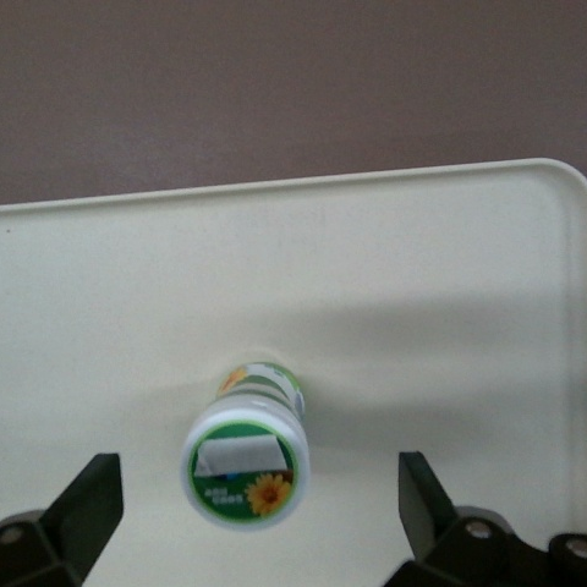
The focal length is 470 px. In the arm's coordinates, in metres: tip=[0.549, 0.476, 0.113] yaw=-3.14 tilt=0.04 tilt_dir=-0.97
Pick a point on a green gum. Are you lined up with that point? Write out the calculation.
Green gum: at (247, 456)
Spot straight below the gripper: (270, 415)
Error right in the image ≈ -0.009 m
Error up in the image ≈ -0.015 m
Image right, in the arm's axes = (cos(yaw), sin(yaw)) = (cos(-3.14), sin(-3.14)) = (-1.000, -0.002)
Image up, in the arm's axes = (-sin(yaw), cos(yaw)) = (0.002, -1.000)
Move = error right * image right + error up * image up = -0.009 * (-1.000, -0.002) + (-0.015) * (0.002, -1.000) = (0.009, 0.015) m
Goal = tip + move = (0.549, 0.476) + (0.009, 0.015) = (0.558, 0.491) m
Length of the move = sqrt(0.009^2 + 0.015^2) = 0.017 m
Lined up (within 0.02 m)? 0.017 < 0.02, so yes
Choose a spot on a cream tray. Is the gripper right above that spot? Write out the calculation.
Cream tray: at (444, 306)
Spot straight below the gripper: (270, 415)
Error right in the image ≈ 0.095 m
Error up in the image ≈ 0.034 m
Image right, in the arm's axes = (cos(yaw), sin(yaw)) = (cos(-3.14), sin(-3.14)) = (-1.000, -0.002)
Image up, in the arm's axes = (-sin(yaw), cos(yaw)) = (0.002, -1.000)
Move = error right * image right + error up * image up = 0.095 * (-1.000, -0.002) + 0.034 * (0.002, -1.000) = (-0.095, -0.034) m
Goal = tip + move = (0.549, 0.476) + (-0.095, -0.034) = (0.454, 0.442) m
Length of the move = sqrt((-0.095)^2 + (-0.034)^2) = 0.101 m
Lined up (within 0.02 m)? 0.101 >= 0.02, so no
